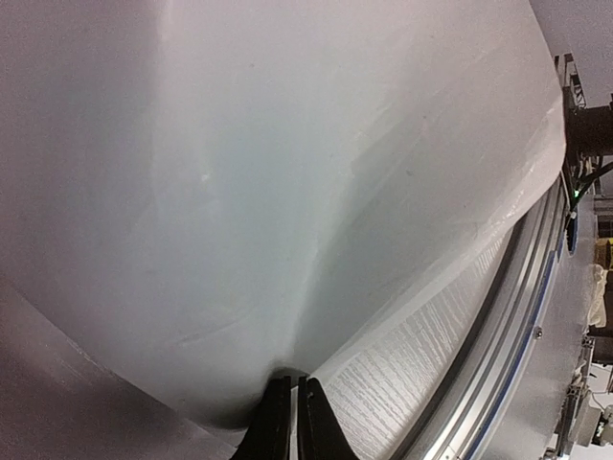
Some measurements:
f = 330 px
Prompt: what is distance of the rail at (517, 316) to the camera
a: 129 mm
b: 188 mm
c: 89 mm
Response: b

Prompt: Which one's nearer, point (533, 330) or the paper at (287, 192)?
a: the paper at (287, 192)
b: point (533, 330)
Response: a

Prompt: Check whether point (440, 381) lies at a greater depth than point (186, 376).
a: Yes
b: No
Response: a

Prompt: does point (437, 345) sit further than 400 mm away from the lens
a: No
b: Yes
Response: a

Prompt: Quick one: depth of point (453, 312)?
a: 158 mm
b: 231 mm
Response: a

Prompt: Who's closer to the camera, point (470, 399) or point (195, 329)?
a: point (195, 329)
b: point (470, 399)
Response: a

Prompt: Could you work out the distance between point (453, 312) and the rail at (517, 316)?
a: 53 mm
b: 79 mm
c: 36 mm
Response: b

